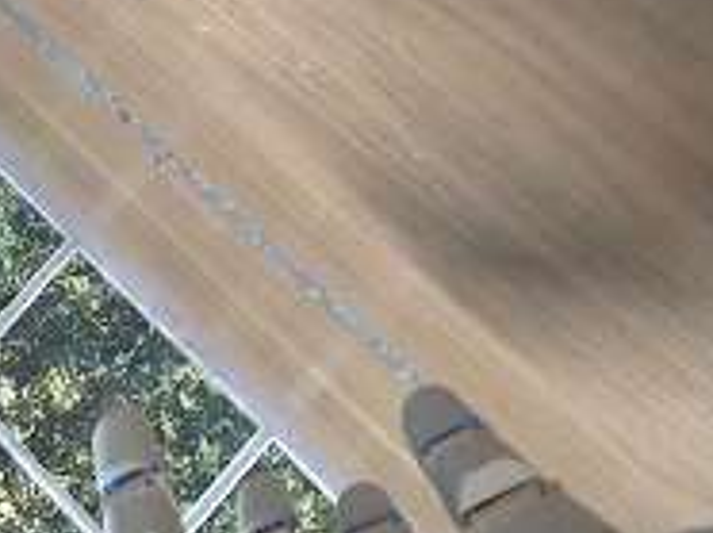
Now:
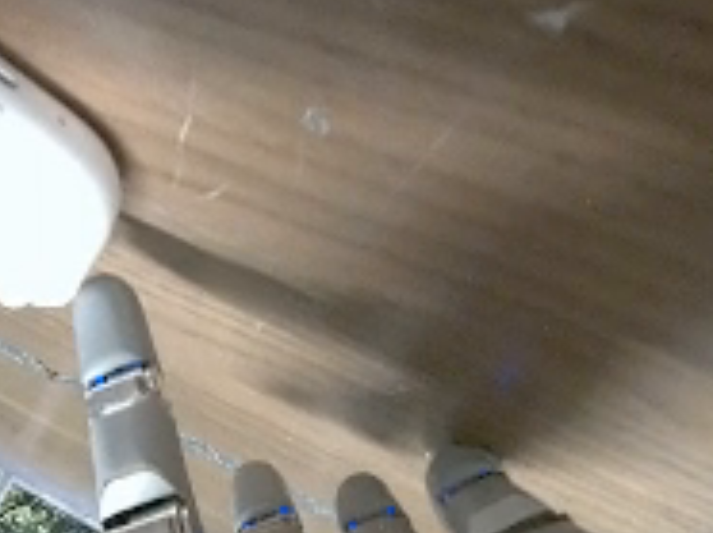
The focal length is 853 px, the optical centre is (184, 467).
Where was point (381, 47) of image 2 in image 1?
out of view
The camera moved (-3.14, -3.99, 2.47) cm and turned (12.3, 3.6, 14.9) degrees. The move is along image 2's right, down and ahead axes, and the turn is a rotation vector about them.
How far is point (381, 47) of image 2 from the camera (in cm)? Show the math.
Match in image 1: out of view, so can't triangulate
Estimated depth: about 9.3 cm
